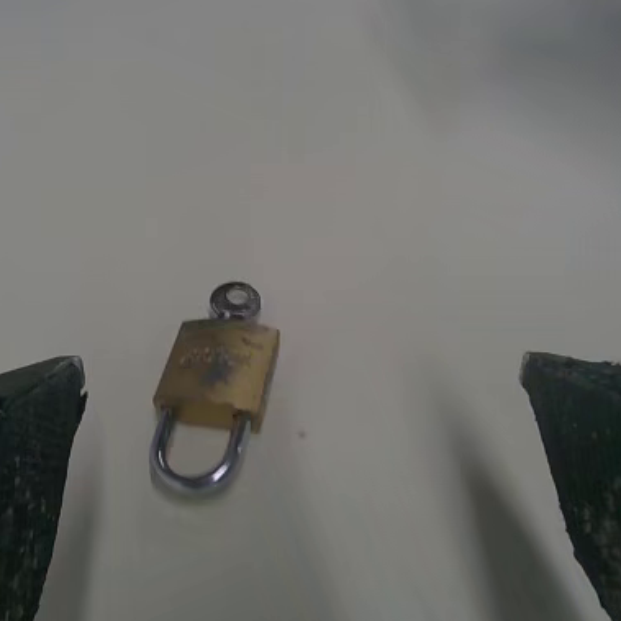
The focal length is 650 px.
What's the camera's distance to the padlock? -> 13.5 cm
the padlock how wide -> 2.4 cm
